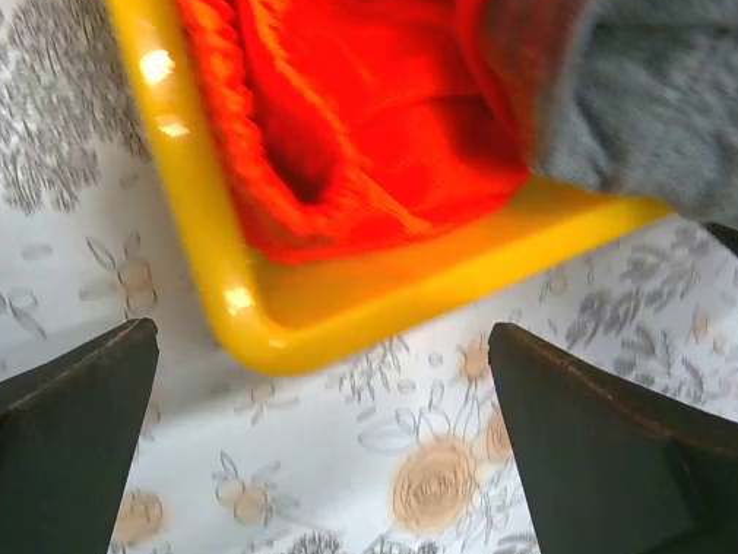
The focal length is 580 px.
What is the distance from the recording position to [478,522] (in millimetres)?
251

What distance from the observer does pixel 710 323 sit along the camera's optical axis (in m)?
0.298

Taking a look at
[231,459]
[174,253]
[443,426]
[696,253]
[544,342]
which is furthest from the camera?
[696,253]

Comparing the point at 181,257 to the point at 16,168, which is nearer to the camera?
the point at 16,168

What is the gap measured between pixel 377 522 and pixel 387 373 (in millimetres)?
61

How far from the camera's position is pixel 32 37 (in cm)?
14.7

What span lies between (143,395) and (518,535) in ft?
0.640

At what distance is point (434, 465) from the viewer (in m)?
0.235

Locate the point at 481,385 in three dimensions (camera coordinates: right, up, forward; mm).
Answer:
(46, -44, 238)

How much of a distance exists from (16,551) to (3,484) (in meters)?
0.012

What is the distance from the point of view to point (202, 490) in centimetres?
19.1

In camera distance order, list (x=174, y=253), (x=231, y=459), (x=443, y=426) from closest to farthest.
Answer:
(x=174, y=253)
(x=231, y=459)
(x=443, y=426)

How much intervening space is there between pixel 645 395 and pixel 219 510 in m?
0.150

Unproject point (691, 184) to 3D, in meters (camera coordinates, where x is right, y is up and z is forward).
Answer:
(0.077, 0.022, 0.141)

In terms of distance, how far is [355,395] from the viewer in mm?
212

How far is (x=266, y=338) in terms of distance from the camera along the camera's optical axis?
0.421 feet

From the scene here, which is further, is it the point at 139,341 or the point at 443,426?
the point at 443,426

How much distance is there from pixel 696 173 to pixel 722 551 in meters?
0.098

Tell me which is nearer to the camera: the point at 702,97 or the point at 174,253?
the point at 702,97

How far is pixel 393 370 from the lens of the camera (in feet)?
0.715

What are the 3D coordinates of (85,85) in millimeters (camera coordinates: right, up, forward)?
(-80, 54, 155)

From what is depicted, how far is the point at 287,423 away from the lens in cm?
20.1

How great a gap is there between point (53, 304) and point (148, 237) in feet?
0.109
